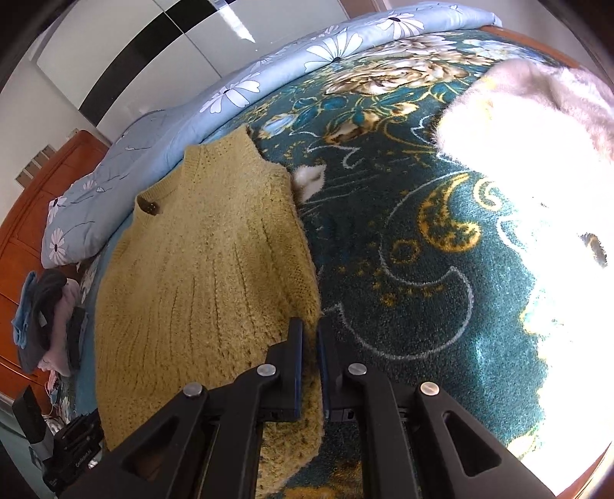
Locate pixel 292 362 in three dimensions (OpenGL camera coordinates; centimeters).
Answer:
(-0.5, -3.9, -8.5)

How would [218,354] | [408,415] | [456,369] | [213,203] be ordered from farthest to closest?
[213,203]
[218,354]
[456,369]
[408,415]

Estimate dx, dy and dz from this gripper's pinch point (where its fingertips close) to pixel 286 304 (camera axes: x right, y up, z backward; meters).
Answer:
(-0.013, 0.012, -0.004)

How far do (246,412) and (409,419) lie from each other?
0.175 feet

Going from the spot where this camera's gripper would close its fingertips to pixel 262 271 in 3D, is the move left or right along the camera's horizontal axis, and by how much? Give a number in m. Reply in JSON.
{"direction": "left", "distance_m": 0.030}

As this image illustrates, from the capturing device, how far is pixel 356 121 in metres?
0.205

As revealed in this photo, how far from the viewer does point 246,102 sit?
422 millimetres

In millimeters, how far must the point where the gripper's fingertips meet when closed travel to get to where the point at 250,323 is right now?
35

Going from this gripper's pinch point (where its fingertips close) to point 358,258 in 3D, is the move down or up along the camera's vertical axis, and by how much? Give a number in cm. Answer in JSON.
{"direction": "up", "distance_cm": 3.9}

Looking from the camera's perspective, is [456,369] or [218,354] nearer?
[456,369]

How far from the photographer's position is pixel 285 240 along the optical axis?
0.499ft

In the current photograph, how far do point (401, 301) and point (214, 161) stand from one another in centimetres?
30.0

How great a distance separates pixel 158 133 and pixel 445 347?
1.377 metres

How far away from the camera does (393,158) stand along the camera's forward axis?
15.5cm

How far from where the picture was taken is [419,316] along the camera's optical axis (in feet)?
0.333

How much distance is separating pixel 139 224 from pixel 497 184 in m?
0.500

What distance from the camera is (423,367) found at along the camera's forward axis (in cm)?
9.0

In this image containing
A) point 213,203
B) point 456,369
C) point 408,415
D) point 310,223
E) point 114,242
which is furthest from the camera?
point 114,242

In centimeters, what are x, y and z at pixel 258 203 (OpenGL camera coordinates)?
(-3.9, 4.7, -18.3)

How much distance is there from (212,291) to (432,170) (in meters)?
0.180

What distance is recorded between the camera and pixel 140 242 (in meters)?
0.318

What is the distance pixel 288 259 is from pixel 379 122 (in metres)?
0.160

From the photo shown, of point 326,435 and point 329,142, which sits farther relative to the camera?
point 329,142

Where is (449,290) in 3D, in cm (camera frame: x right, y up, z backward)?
(7.1, -1.4, -9.9)

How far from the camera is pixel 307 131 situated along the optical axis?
9.42 inches

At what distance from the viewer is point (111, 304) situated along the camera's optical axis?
24.2cm

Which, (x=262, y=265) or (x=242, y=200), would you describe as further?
(x=242, y=200)
